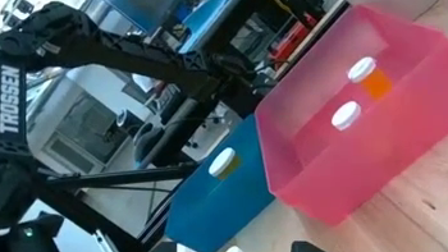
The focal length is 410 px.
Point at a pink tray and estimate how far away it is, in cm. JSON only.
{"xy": [330, 166], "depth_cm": 36.5}
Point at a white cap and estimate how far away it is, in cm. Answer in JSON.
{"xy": [364, 67], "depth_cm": 40.0}
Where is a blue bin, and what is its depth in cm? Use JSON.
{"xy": [216, 205], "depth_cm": 54.4}
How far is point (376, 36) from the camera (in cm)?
52.4
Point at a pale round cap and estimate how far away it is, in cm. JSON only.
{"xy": [225, 157], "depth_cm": 56.2}
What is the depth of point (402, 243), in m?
0.32
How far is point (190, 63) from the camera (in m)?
0.68
